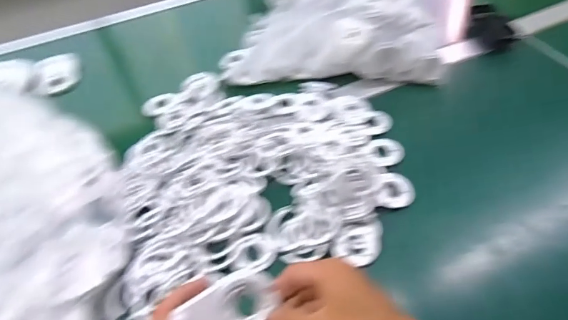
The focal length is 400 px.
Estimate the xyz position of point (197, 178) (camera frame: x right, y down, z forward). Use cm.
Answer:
(-10.5, 2.1, 50.6)

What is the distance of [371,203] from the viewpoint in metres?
0.453

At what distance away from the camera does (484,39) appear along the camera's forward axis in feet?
2.024

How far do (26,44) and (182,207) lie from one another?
46.8cm

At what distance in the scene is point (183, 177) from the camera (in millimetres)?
513

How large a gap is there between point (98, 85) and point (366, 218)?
1.660 meters

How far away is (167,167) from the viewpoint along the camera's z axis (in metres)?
0.536

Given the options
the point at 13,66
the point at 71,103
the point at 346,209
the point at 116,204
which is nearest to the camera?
the point at 346,209

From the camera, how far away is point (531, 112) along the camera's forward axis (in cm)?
55.7

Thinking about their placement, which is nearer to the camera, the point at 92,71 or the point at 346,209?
the point at 346,209

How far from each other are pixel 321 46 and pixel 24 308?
0.471 meters

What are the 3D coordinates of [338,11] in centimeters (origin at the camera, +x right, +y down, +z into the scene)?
(8.0, -21.7, 56.5)

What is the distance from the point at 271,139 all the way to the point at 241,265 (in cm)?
16.6

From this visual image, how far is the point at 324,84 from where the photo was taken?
0.595 metres

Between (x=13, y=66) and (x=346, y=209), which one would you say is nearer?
(x=346, y=209)

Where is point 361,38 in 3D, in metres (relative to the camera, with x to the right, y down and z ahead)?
(0.115, -0.178, 0.565)

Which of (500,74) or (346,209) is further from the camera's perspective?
(500,74)

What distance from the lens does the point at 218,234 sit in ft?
1.509

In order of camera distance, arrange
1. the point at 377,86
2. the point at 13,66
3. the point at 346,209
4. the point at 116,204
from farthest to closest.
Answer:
the point at 13,66
the point at 377,86
the point at 116,204
the point at 346,209

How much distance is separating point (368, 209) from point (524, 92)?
0.329m

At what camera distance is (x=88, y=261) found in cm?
43.4

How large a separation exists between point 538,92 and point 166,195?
532 mm

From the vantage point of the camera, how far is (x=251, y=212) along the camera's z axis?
1.552 ft
